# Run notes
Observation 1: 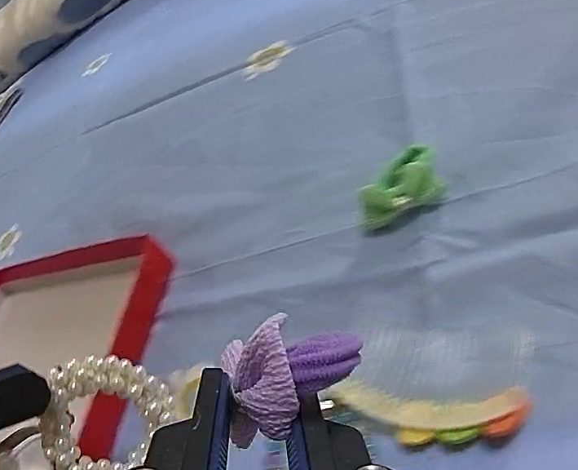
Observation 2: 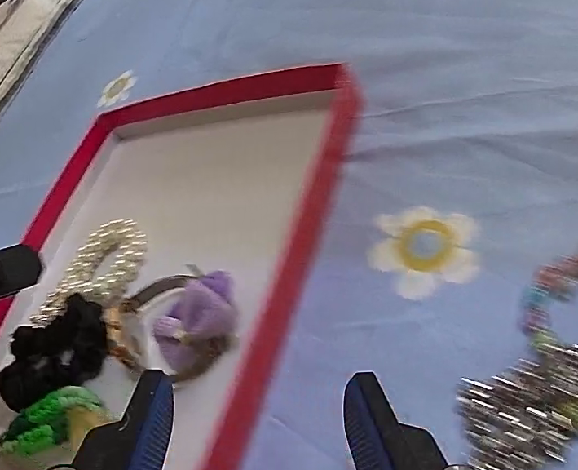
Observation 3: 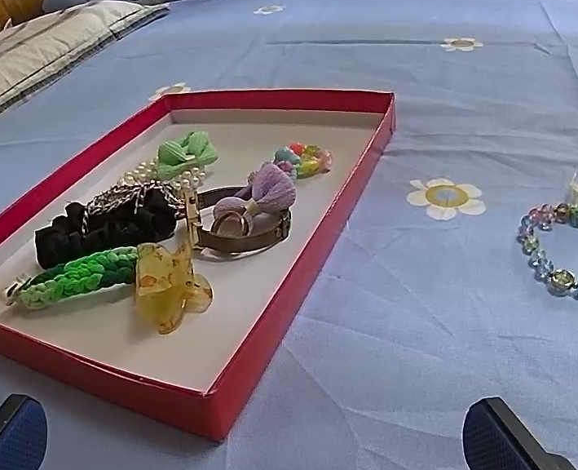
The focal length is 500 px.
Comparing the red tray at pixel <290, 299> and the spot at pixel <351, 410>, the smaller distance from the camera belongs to the spot at pixel <351, 410>.
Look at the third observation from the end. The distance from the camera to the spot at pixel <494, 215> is 22.8 cm.
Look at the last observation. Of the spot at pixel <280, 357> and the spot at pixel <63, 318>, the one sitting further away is the spot at pixel <63, 318>.
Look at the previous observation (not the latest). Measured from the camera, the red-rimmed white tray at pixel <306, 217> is 21.8 cm away.
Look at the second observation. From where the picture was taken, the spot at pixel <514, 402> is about 15.3 cm away.
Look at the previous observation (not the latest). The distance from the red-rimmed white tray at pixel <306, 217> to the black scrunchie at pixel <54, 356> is 15.5 cm.
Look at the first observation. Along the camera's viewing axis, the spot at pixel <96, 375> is 18.6 cm out.
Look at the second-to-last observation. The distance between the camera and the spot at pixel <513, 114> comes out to 22.1 cm.
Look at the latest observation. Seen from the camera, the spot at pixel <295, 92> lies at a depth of 39.6 cm.
